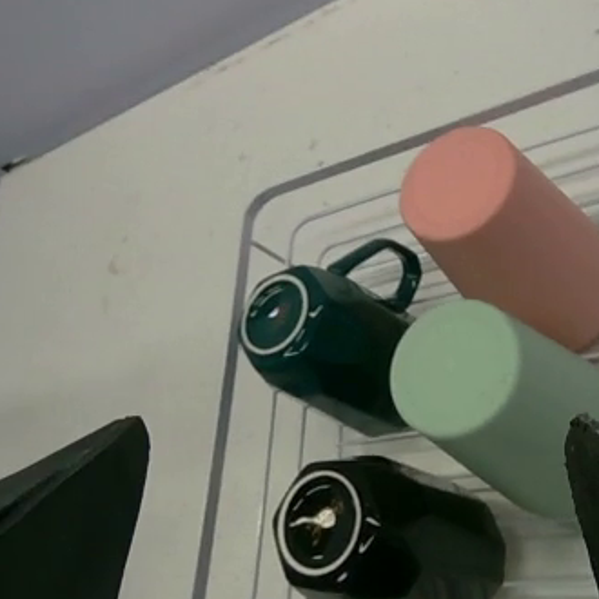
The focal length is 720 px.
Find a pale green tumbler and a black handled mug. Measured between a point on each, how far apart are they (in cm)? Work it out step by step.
Pale green tumbler: pixel (481, 383), depth ≈ 28.0 cm
Black handled mug: pixel (385, 545), depth ≈ 30.9 cm
Offset across the image ≈ 8.1 cm
Depth offset = 30.9 - 28.0 = 2.9 cm
Distance = sqrt(offset across the image^2 + depth offset^2) = sqrt(8.1^2 + 2.9^2) = 8.6 cm
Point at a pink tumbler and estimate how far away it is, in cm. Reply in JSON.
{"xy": [514, 245], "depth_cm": 32.6}
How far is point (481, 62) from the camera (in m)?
0.572
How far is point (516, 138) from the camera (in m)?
0.522
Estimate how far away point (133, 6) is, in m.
0.772
